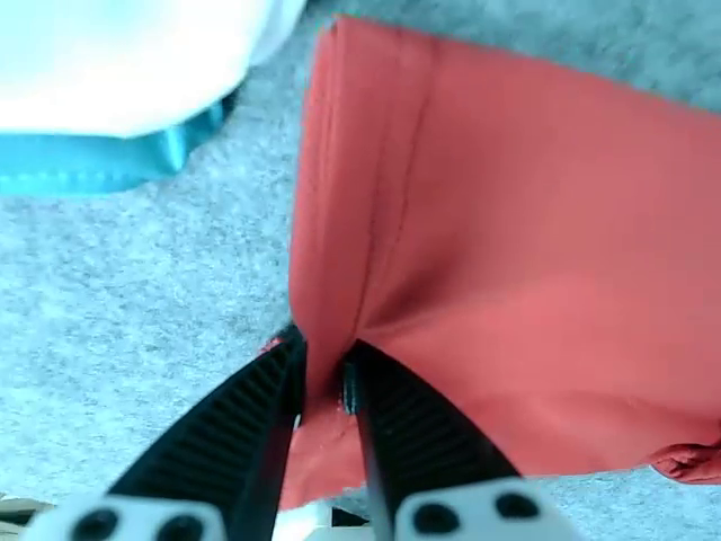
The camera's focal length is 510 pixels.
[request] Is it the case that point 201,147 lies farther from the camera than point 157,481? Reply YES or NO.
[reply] YES.
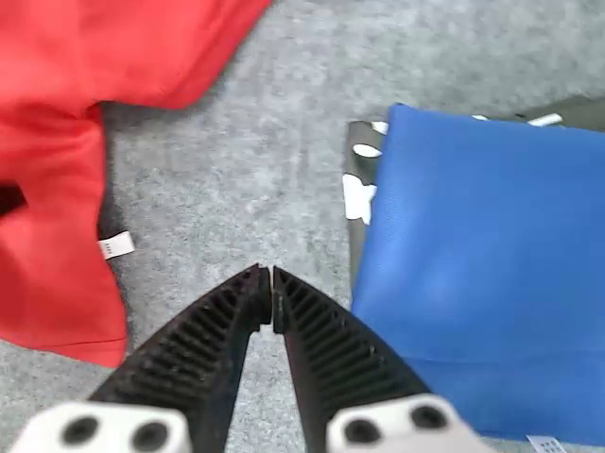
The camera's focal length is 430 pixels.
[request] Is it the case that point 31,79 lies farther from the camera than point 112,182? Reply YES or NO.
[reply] NO.
